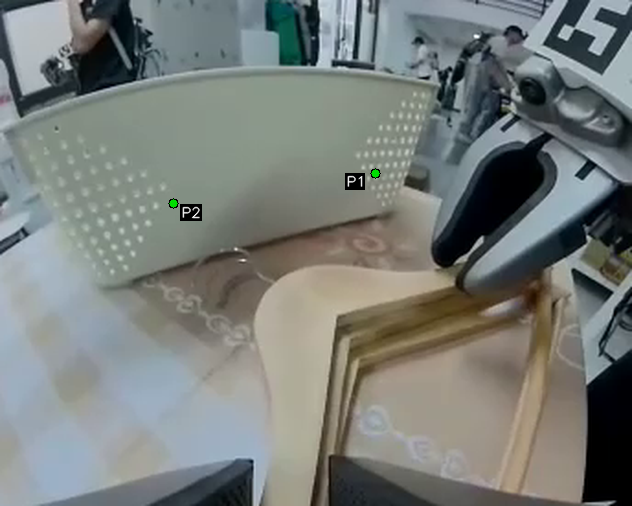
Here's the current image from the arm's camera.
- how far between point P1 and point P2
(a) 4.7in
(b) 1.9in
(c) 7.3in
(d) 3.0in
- c
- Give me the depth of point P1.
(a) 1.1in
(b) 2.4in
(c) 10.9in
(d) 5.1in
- c
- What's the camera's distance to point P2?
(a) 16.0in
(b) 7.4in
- b
